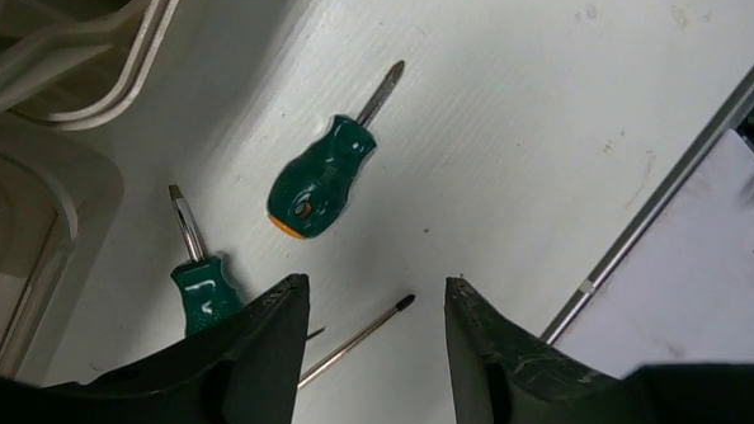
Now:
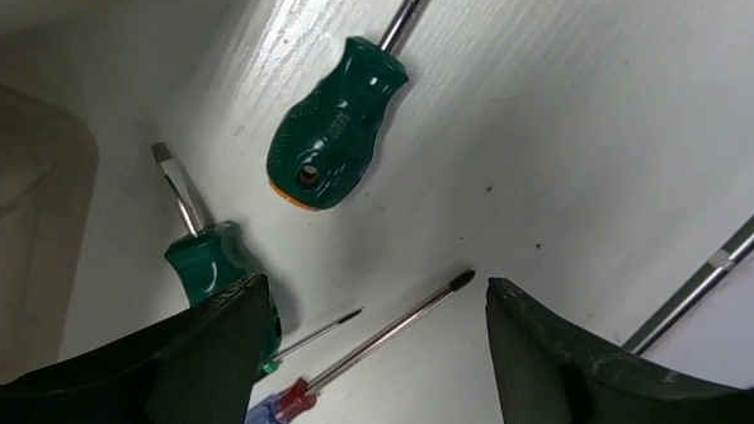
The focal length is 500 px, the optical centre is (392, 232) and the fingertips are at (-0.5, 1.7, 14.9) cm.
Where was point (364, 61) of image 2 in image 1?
[348, 131]
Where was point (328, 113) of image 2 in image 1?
[319, 166]
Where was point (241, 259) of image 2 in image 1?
[232, 282]
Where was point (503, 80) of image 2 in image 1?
[437, 152]
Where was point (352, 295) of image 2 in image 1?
[318, 315]
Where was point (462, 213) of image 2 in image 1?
[406, 249]
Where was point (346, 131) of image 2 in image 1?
[333, 179]
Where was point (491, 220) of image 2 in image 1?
[427, 254]
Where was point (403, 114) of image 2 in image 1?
[367, 172]
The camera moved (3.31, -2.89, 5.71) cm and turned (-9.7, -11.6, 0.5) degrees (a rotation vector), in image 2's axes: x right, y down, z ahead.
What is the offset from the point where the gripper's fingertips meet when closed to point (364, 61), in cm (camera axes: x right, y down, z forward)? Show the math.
In image 1: (348, 131)
Lens distortion: small
With the camera's turn undone = (348, 131) rotated by (9.7, 11.6, -0.5) degrees = (449, 38)
Parallax in x = 449 - 364 = 85 px
Pixels from centre = 449 - 392 = 57 px
Depth = (focal length * move right - pixels from centre * move ahead) / parallax = (500 * 3.31 - 57 * 5.71) / 85 = (1655 - 325.47) / 85 = 1329.53 / 85 = 15.6 cm
Right of the camera = (x - centre x) * depth / focal length = (364 - 392) * 15.6 / 500 = -0.9 cm
Down from the camera = (y - centre y) * depth / focal length = (61 - 232) * 15.6 / 500 = -5.3 cm
Offset = (right, down, depth) - fingertips = (-0.9, -5.3, 15.6) - (-0.5, 1.7, 14.9) = (-0.4, -7.0, 0.7) cm
Is that point where the fingertips would close? no
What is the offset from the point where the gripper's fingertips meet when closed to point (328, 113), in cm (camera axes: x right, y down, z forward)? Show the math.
In image 1: (319, 166)
Lens distortion: small
With the camera's turn undone = (319, 166) rotated by (9.7, 11.6, -0.5) degrees = (419, 78)
Parallax in x = 419 - 328 = 91 px
Pixels from centre = 419 - 392 = 27 px
Depth = (focal length * move right - pixels from centre * move ahead) / parallax = (500 * 3.31 - 27 * 5.71) / 91 = (1655 - 154.17) / 91 = 1500.83 / 91 = 16.5 cm
Right of the camera = (x - centre x) * depth / focal length = (328 - 392) * 16.5 / 500 = -2.1 cm
Down from the camera = (y - centre y) * depth / focal length = (113 - 232) * 16.5 / 500 = -3.9 cm
Offset = (right, down, depth) - fingertips = (-2.1, -3.9, 16.5) - (-0.5, 1.7, 14.9) = (-1.6, -5.6, 1.6) cm
Is that point where the fingertips would close? no
